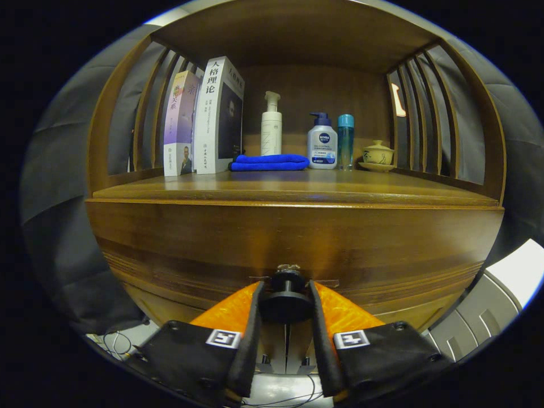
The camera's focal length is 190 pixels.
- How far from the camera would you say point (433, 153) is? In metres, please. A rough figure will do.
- About 0.23 m from the camera.
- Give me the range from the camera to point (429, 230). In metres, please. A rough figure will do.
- I'd say 0.11 m.
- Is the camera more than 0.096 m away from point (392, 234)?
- yes
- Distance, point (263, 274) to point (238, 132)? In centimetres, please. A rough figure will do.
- That's roughly 35 cm.
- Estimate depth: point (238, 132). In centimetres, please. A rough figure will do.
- Depth: 38 cm.
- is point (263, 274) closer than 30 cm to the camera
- yes
